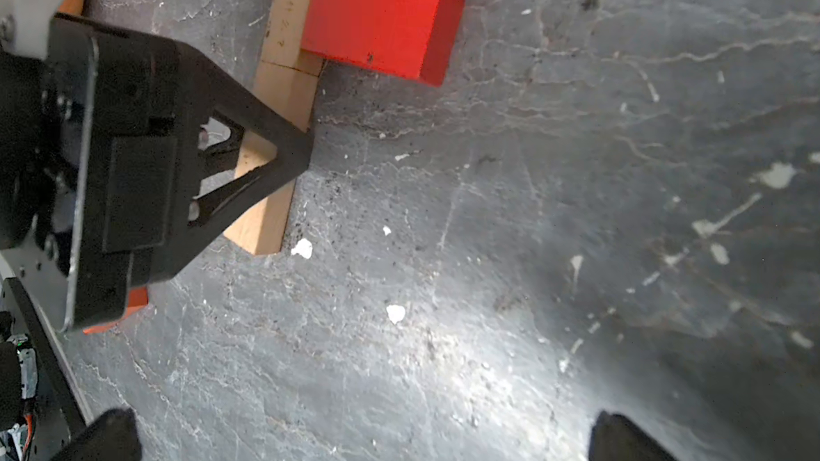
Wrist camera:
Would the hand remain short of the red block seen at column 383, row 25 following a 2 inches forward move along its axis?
yes

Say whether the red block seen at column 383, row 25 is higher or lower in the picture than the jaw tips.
higher

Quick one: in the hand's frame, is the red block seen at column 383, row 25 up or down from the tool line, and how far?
up by 2.2 inches

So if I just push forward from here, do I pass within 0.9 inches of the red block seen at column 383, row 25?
no

